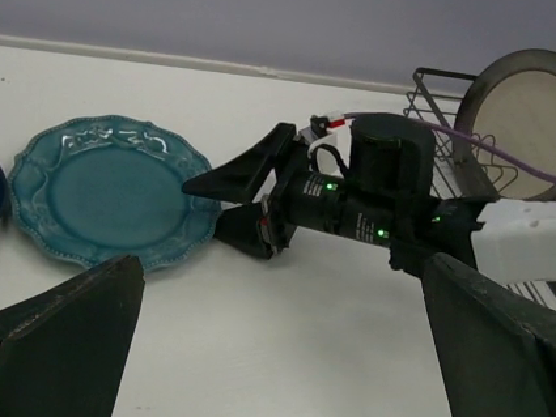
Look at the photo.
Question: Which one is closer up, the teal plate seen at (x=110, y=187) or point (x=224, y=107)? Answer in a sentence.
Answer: The teal plate seen at (x=110, y=187) is closer to the camera.

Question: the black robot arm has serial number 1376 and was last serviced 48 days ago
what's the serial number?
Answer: it's 1376

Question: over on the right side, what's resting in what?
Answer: a round cream thing with a dark rim is propped up in a wire rack.

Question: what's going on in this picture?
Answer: a black robot gripper is reaching in from the right beside a teal plate on a white table, with a wire rack behind it.

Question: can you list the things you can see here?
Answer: there's a teal plate, a black robot arm with a gripper, a wire rack, a round cream thing with a dark rim, a white table, and dark gripper fingers at the bottom edges.

